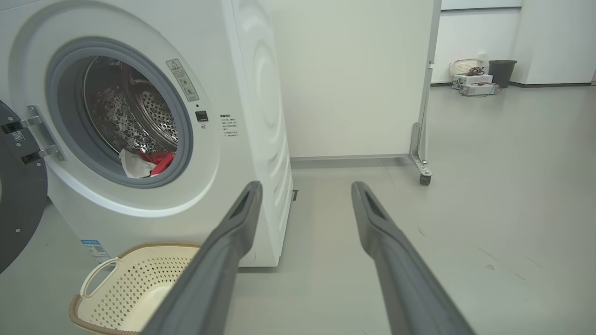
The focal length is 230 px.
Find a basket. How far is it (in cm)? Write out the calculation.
Pixel: (460, 66)
Endpoints: (449, 69), (479, 64)
Size in pixels = sqrt((479 - 449)^2 + (69 - 64)^2) = 30 px
Actual size ≈ 32.0 cm
Distance = focal length * actual size / size in pixels = 230 * 32.0 / 30 = 245.3 cm
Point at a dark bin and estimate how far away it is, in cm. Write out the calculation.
Pixel: (501, 66)
Endpoints: (501, 87), (503, 60)
Size in pixels = sqrt((503 - 501)^2 + (87 - 60)^2) = 27 px
Actual size ≈ 27.2 cm
Distance = focal length * actual size / size in pixels = 230 * 27.2 / 27 = 231.7 cm
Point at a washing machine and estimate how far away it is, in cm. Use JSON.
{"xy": [193, 94], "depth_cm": 44.0}
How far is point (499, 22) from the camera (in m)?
2.222
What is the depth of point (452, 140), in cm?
139.8
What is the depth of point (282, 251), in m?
0.757
